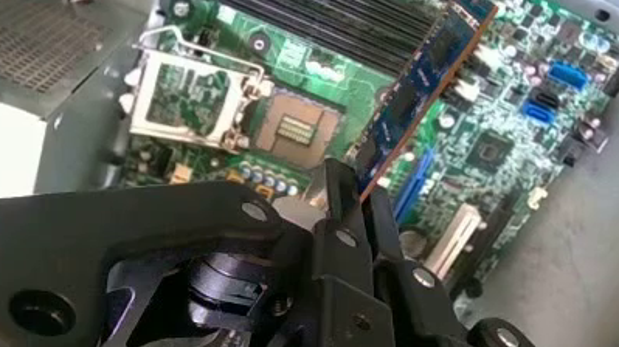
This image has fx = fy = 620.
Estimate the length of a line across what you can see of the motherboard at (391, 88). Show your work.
Real span ≈ 24.5 cm
Edges: (166, 11), (581, 154)
Apparent span = sqrt((581 - 166)^2 + (154 - 11)^2) = 439 px
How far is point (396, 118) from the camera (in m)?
0.149
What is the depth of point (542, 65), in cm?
32.7
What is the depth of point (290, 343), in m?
0.094
